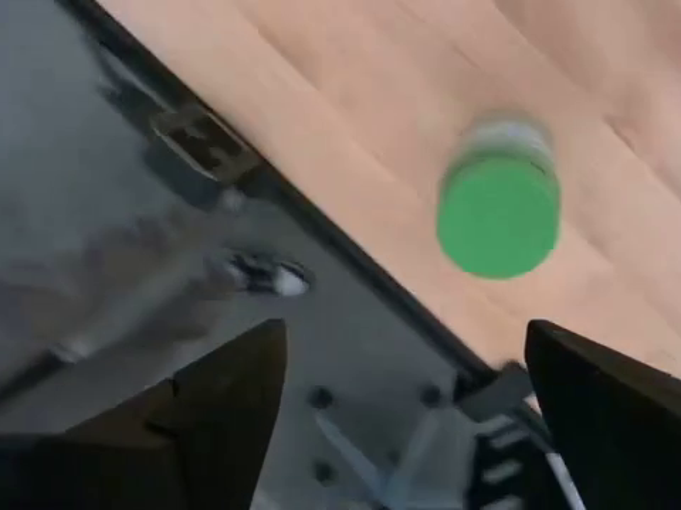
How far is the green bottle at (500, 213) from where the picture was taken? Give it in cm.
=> 15.9 cm from the camera.
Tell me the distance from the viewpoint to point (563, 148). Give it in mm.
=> About 229 mm from the camera.
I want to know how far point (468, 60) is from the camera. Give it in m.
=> It's 0.226 m away.
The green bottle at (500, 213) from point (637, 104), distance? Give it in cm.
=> It's about 11.4 cm.
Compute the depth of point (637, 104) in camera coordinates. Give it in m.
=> The camera is 0.209 m from point (637, 104).
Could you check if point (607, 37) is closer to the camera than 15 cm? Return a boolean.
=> false
